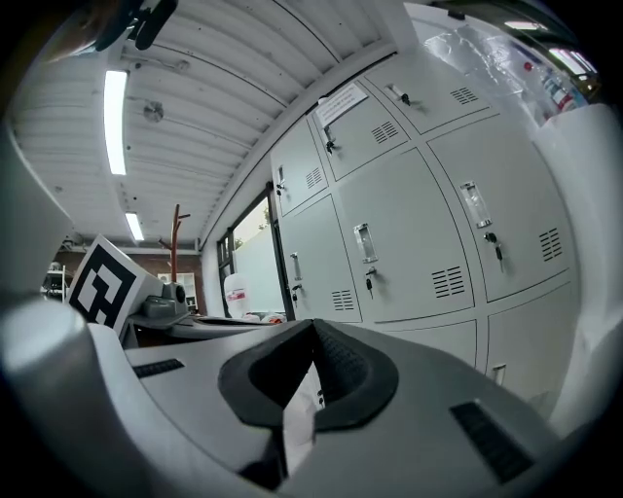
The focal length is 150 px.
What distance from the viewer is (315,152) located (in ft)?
1.72

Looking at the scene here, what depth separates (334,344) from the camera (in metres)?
0.08

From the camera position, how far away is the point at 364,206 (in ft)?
1.31

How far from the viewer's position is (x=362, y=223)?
40.1 centimetres

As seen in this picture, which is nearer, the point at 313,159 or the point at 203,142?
the point at 313,159

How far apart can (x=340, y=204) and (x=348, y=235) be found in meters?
0.10

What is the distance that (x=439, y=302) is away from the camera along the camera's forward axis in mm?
267

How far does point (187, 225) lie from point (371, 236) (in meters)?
3.92

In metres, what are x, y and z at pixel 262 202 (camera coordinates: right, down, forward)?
(-0.824, -0.733, 2.222)

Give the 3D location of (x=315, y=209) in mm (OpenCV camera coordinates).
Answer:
(7, -139, 513)

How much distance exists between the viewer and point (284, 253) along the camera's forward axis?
616 millimetres

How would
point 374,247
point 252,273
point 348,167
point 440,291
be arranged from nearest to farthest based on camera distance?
point 440,291
point 374,247
point 348,167
point 252,273

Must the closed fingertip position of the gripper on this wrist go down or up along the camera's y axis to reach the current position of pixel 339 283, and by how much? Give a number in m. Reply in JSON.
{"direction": "down", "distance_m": 0.055}

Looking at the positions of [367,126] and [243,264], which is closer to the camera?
[367,126]

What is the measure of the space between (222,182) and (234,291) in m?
1.77

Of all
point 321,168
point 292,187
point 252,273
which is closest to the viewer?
point 321,168

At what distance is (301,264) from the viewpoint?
552 millimetres

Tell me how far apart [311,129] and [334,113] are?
0.414ft

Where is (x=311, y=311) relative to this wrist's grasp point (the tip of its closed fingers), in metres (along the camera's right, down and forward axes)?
(-0.004, 0.178, 0.407)

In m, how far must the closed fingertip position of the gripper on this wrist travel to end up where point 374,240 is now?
0.33

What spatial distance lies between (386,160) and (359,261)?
0.30 m

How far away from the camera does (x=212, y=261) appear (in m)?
3.29

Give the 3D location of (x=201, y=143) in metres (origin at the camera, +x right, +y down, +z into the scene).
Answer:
(-1.349, -1.269, 1.290)

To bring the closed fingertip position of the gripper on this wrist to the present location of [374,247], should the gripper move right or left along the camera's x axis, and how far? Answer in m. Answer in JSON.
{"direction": "right", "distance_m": 0.168}

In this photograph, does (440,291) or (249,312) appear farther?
(249,312)

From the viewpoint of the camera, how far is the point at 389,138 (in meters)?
0.34

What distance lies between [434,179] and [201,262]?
15.918 feet
